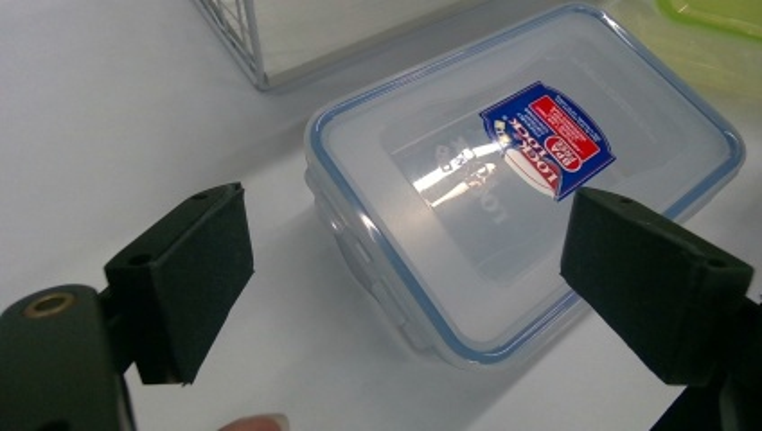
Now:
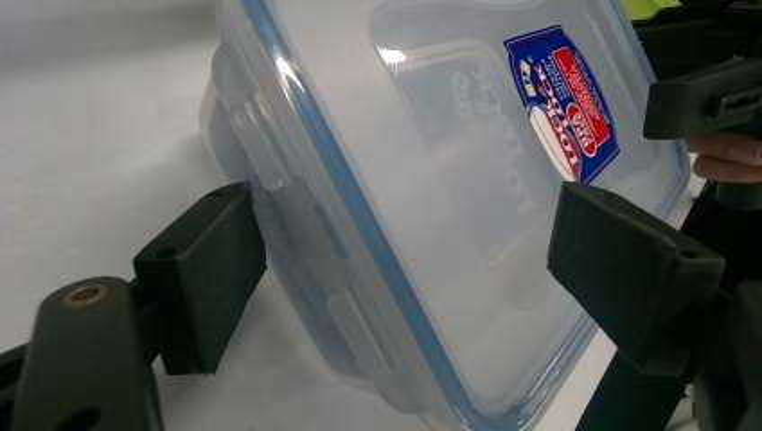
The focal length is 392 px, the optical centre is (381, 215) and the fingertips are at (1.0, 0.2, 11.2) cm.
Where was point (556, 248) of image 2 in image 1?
[570, 256]
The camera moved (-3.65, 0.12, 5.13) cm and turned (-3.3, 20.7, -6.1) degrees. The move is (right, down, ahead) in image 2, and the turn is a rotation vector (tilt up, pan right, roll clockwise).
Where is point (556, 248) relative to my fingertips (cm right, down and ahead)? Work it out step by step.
Match in image 1: (570, 256)
Lens distortion: small
With the camera's turn undone = (570, 256) rotated by (3.3, -20.7, 6.1) degrees = (412, 241)
Disparity in x = 412 − 556 = -144 px
Pixels from centre = 412 − 381 = 31 px
Depth = (focal length × move right − pixels from centre × move ahead) / disparity = (392 × (-3.65) − 31 × 5.13) / (-144) = (-1430.8 − 159.03) / (-144) = -1589.83 / (-144) = 11.0 cm
Right of the camera = (x − centre x) × depth / focal length = (556 − 381) × 11.0 / 392 = 4.9 cm
Down from the camera = (y − centre y) × depth / focal length = (248 − 215) × 11.0 / 392 = 0.9 cm
From the fingertips = (right, down, depth) − fingertips = (4.9, 0.9, 11.0) − (1.0, 0.2, 11.2) = (3.9, 0.7, -0.2) cm
If I closed now, would that point be between the fingertips? maybe
